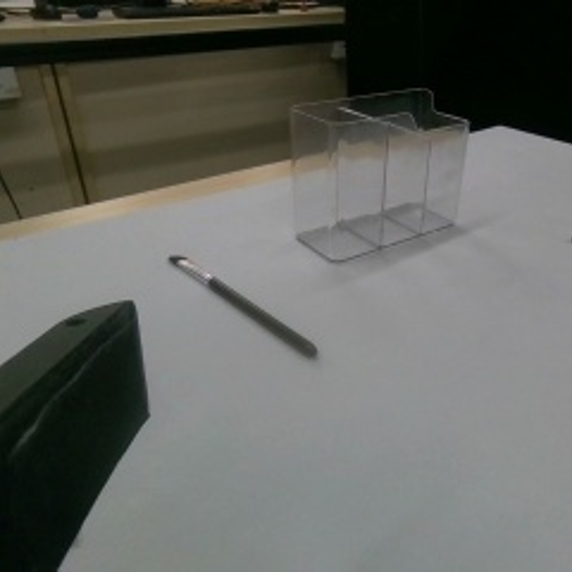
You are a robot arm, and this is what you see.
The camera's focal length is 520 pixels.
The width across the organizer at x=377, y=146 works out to 131 millimetres.
